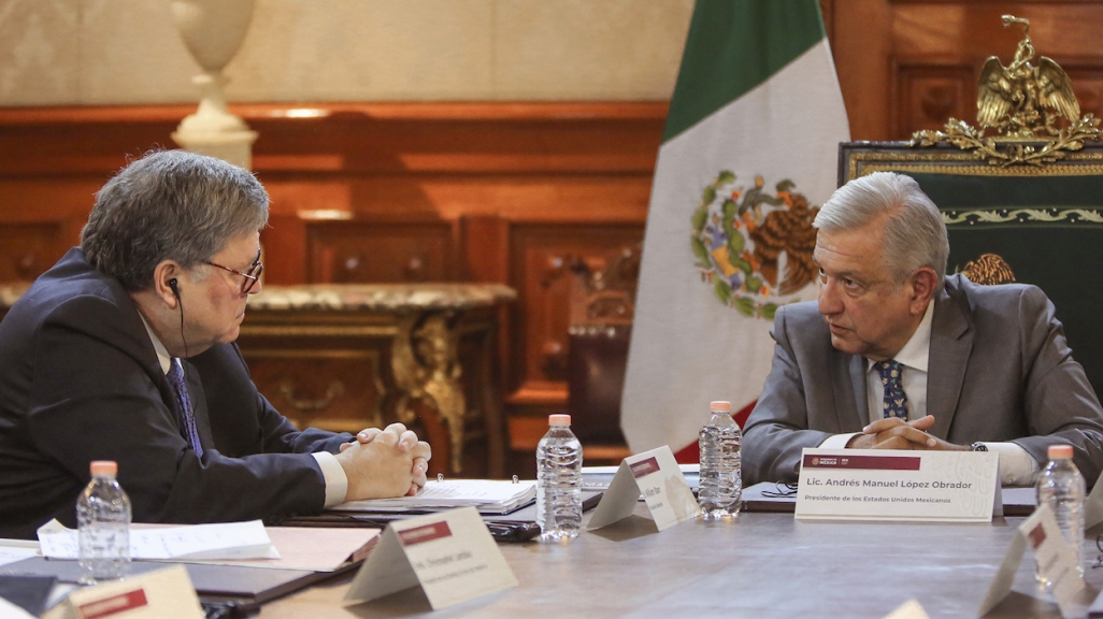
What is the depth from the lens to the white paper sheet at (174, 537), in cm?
543.5
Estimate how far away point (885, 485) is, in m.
5.689
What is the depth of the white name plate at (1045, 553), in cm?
519.4
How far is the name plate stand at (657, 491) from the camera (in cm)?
569.5
